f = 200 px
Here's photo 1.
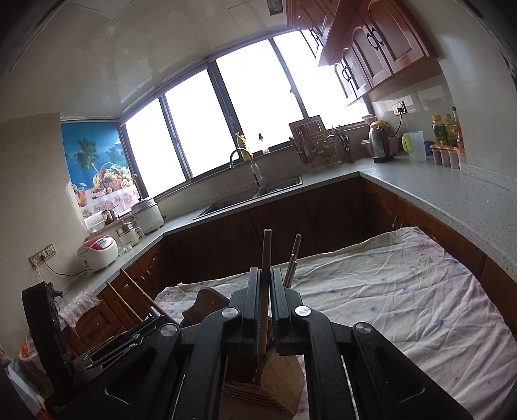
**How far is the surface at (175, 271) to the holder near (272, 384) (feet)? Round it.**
Approximately 5 ft

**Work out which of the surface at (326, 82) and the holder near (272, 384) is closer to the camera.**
The holder near (272, 384)

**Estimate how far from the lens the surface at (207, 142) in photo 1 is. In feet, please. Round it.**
Approximately 6 ft

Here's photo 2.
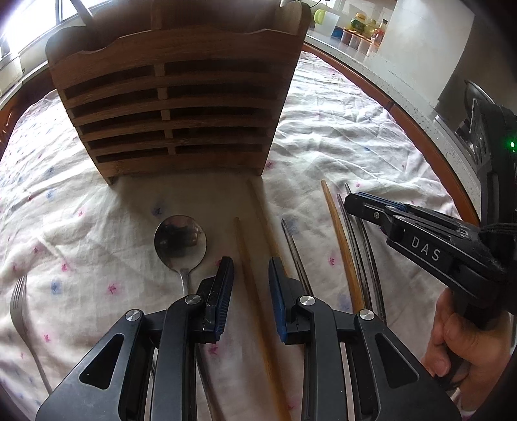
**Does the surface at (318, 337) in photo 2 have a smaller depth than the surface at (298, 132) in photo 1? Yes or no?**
Yes

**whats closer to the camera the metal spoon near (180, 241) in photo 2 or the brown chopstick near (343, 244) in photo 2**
The metal spoon

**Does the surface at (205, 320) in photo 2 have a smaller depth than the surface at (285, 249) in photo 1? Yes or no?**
Yes

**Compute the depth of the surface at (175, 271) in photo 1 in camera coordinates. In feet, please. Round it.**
Approximately 5 ft

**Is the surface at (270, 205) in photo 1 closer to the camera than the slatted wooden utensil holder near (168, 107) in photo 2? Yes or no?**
No

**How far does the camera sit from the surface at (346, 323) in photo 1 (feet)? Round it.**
Approximately 1 ft

